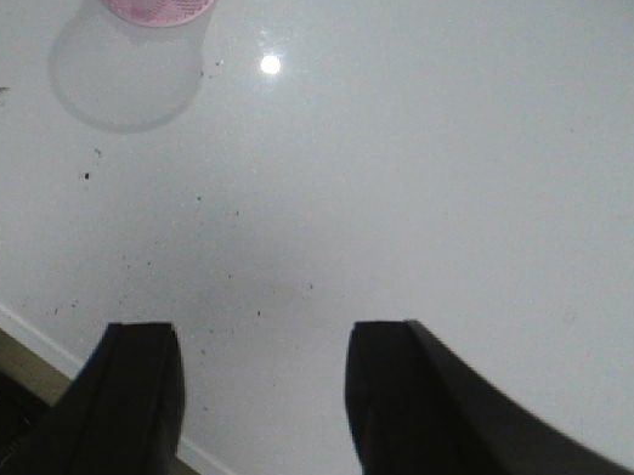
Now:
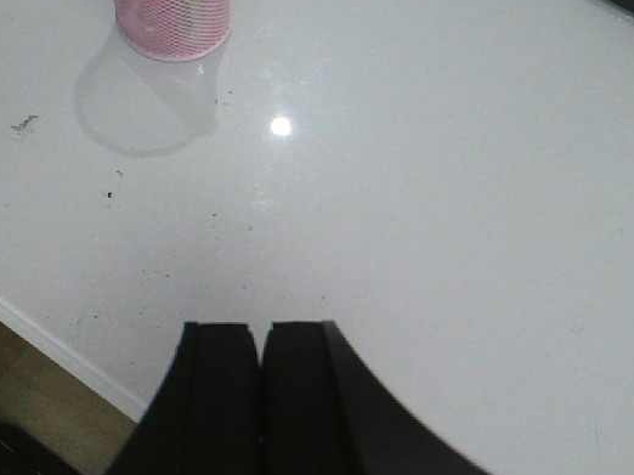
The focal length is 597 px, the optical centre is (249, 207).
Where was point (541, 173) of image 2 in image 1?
[541, 155]
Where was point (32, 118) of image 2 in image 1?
[2, 90]
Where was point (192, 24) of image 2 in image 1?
out of view
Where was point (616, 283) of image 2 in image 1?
[611, 273]
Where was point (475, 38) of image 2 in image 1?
[480, 4]
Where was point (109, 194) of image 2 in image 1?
[87, 175]
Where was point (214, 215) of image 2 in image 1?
[199, 198]
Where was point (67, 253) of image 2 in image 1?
[43, 238]
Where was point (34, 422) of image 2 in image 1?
[20, 369]
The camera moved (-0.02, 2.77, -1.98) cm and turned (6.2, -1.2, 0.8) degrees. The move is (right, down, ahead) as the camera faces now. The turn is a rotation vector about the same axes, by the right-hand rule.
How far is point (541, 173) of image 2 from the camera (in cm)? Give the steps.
In image 1: (541, 155)
Lens distortion: small
Without the rotation = (541, 155) rotated by (-6.2, 1.2, -0.8) degrees = (555, 215)
Disparity in y = 215 - 173 = 42 px
Pixels from centre = 215 - 207 = 8 px
Depth = (focal length · move down - pixels from centre · move ahead) / disparity = (597 · 2.77 - 8 · (-1.98)) / 42 = (1653.69 - (-15.84)) / 42 = 1669.53 / 42 = 39.8 cm
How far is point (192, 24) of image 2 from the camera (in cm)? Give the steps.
In image 1: out of view, so can't triangulate
Estimated depth ≈ 39.2 cm
